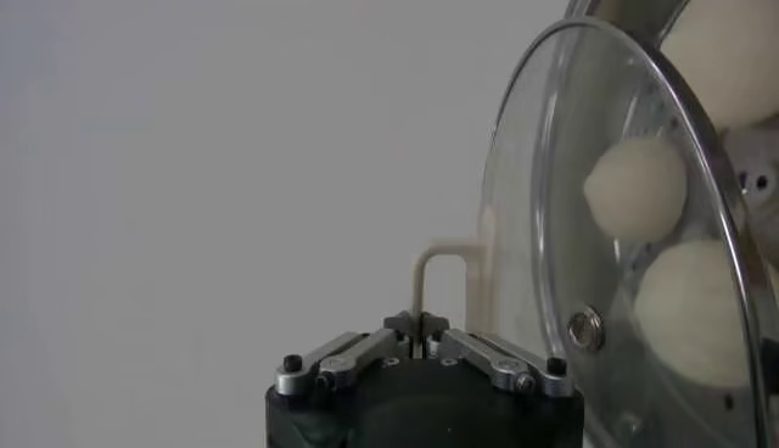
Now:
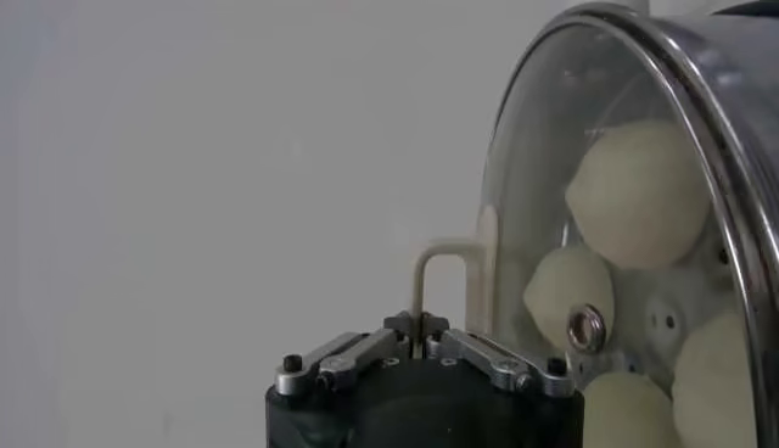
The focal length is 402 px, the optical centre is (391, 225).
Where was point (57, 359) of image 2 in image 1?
[92, 279]
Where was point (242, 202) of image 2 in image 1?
[276, 129]
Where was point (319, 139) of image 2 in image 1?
[355, 67]
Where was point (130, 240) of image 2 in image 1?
[164, 163]
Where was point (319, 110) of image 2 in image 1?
[356, 37]
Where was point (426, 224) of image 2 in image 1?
[460, 159]
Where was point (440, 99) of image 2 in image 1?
[479, 31]
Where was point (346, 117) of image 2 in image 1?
[383, 46]
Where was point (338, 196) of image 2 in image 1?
[373, 127]
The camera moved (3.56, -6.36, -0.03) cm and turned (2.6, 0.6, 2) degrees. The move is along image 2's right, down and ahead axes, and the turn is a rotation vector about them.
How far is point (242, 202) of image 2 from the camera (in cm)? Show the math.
Match in image 1: (276, 129)
Lens distortion: small
Corrected for the turn = (276, 129) rotated by (-2.6, -0.6, -2) degrees = (270, 152)
Disparity in y = 152 - 202 = -50 px
Pixels from centre = 152 - 225 = -73 px
Depth = (focal length · move down - pixels from centre · move ahead) / disparity = (402 · (-6.36) - (-73) · (-0.03)) / (-50) = (-2556.72 - 2.19) / (-50) = -2558.91 / (-50) = 51.2 cm
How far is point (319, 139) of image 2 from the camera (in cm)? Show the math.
Match in image 1: (355, 67)
Lens distortion: small
Corrected for the turn = (355, 67) rotated by (-2.6, -0.6, -2) degrees = (346, 89)
Disparity in y = 89 - 139 = -50 px
Pixels from centre = 89 - 225 = -136 px
Depth = (focal length · move down - pixels from centre · move ahead) / disparity = (402 · (-6.36) - (-136) · (-0.03)) / (-50) = (-2556.72 - 4.08) / (-50) = -2560.8 / (-50) = 51.2 cm
